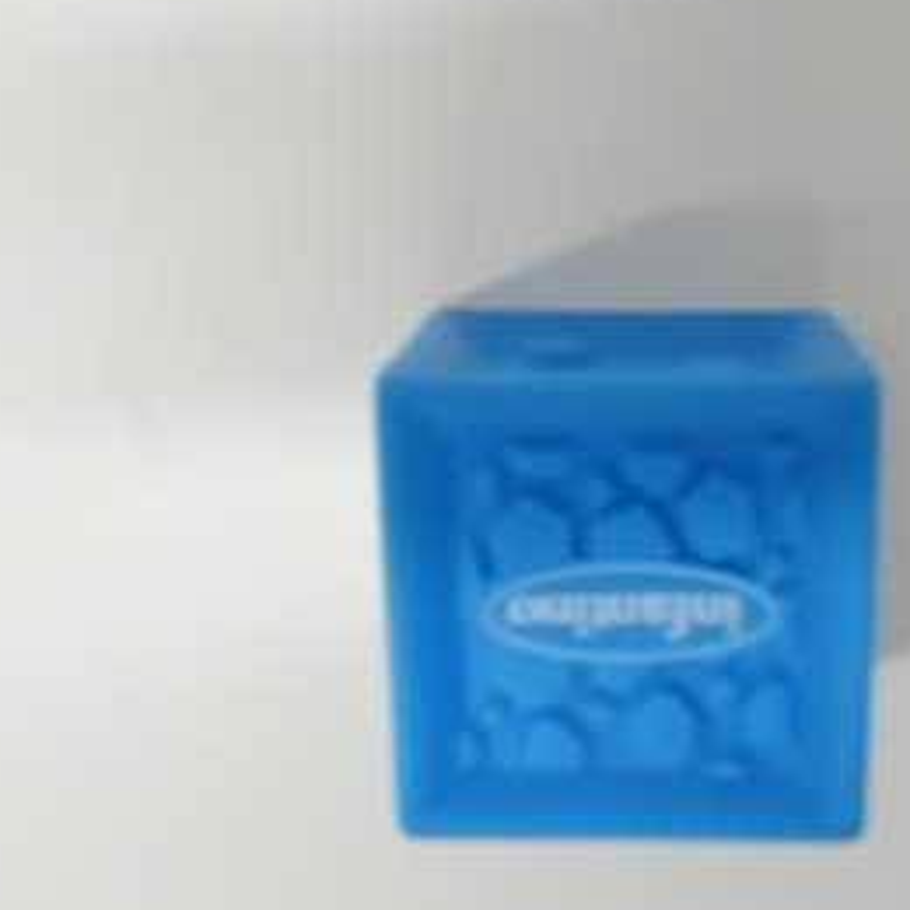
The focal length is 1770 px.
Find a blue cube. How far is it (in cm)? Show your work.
Location: (628, 495)
Edges: (390, 574), (873, 574)
Span in the image = 873 − 390 = 483 px
Physical span ≈ 5.3 cm
Depth = focal length × physical span / span in the image = 1770 × 5.3 / 483 = 19.4 cm
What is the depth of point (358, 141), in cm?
22.8
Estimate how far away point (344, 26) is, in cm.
22.4
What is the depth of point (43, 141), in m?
0.229
